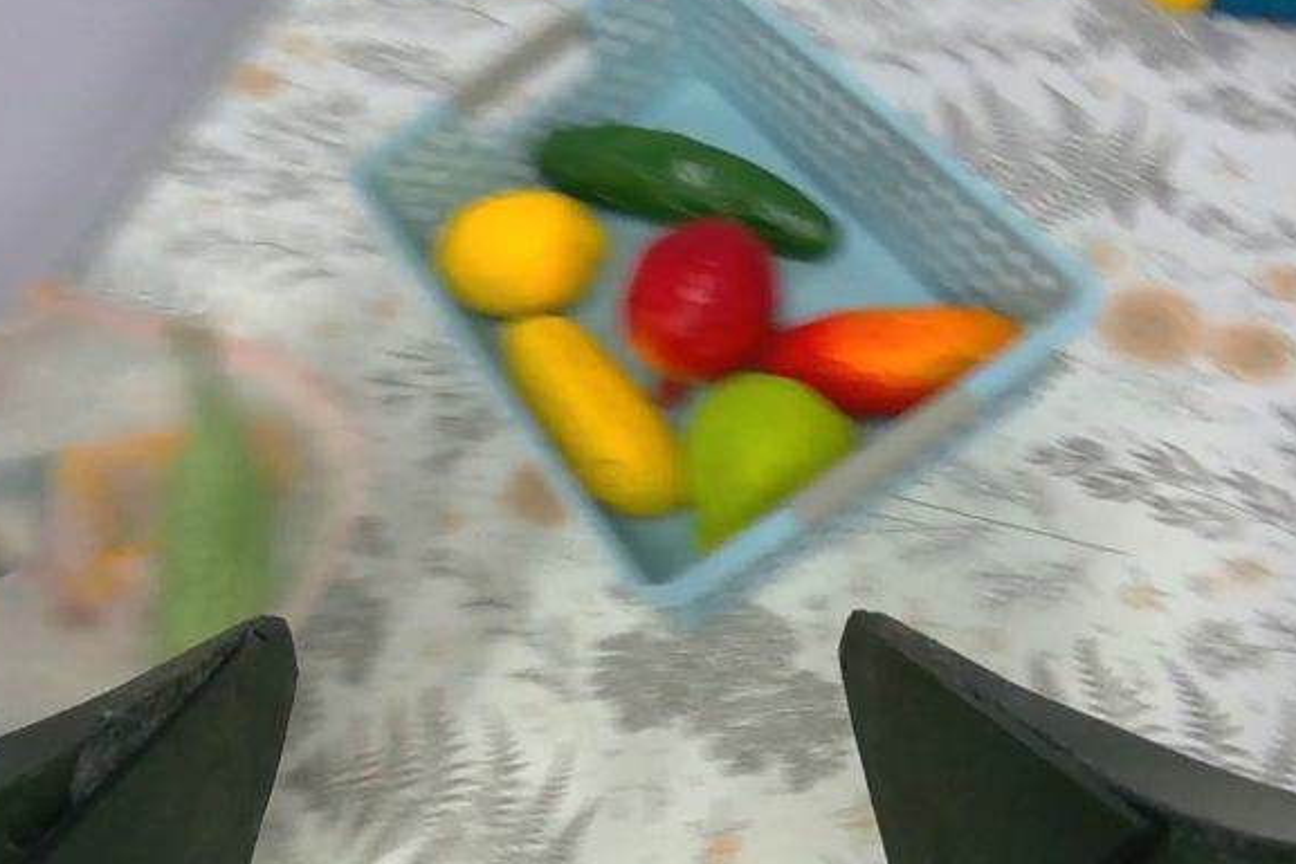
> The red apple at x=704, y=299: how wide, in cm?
7
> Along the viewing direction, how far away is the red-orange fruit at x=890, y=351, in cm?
41
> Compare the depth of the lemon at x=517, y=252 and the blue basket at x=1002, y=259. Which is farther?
lemon
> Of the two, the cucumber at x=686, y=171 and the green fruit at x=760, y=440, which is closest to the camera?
green fruit
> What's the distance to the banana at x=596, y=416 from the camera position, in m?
0.44
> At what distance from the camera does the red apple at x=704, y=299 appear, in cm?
42
